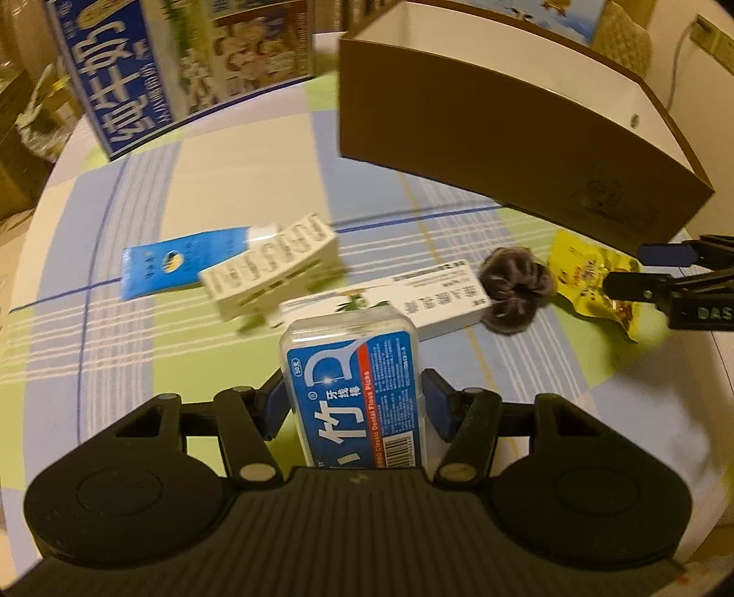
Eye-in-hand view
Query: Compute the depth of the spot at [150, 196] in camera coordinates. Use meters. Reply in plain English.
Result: I'd estimate 0.277 m.
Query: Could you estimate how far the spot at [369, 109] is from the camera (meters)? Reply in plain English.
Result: Looks like 0.251 m.
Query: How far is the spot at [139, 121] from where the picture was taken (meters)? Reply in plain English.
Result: Close to 0.290 m.
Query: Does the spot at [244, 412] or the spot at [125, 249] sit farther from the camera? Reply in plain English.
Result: The spot at [125, 249] is deeper.
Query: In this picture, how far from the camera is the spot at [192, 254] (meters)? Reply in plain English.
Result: The camera is 0.237 m from the spot at [192, 254].
